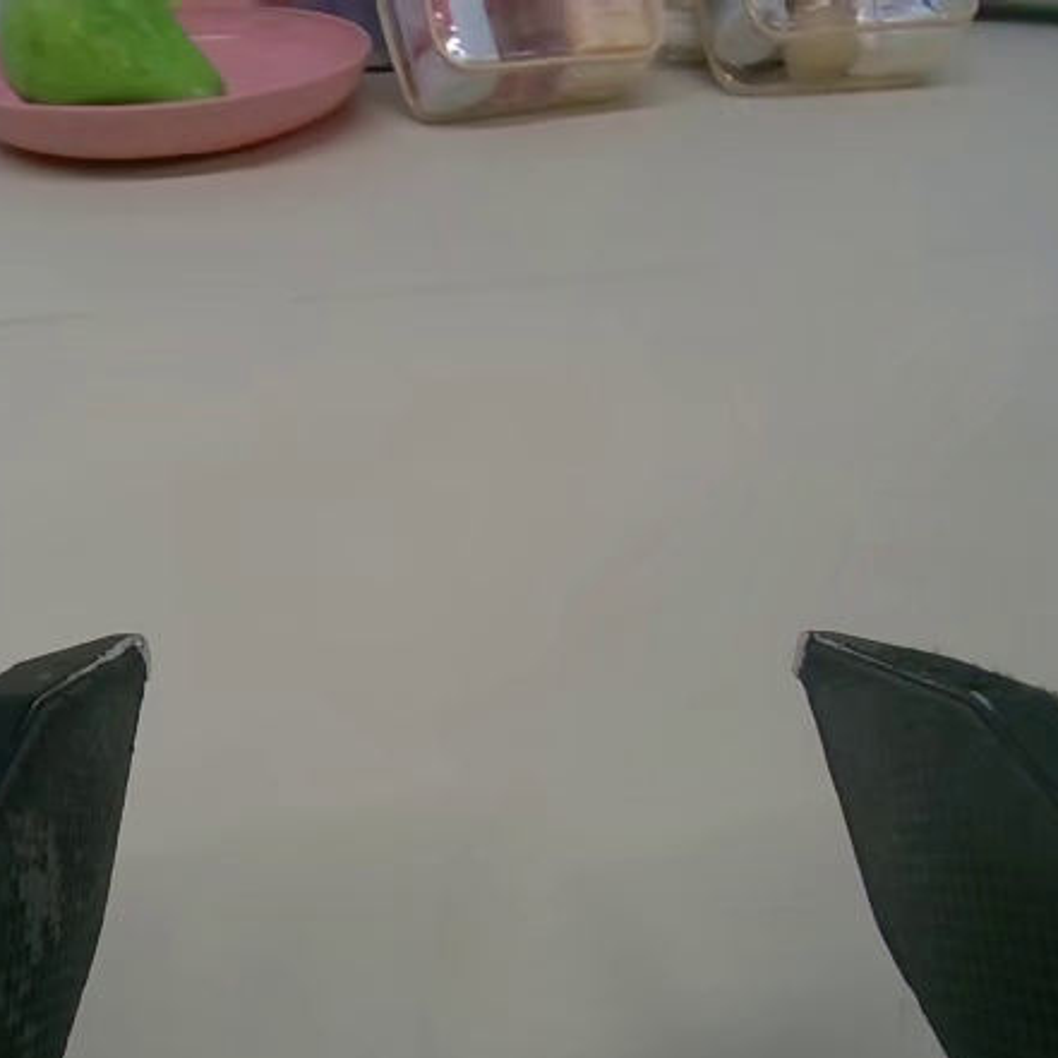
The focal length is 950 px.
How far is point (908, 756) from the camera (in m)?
0.080
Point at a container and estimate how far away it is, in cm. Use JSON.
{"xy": [471, 58], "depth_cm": 41.6}
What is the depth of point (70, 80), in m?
0.360
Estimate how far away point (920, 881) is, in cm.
8.0
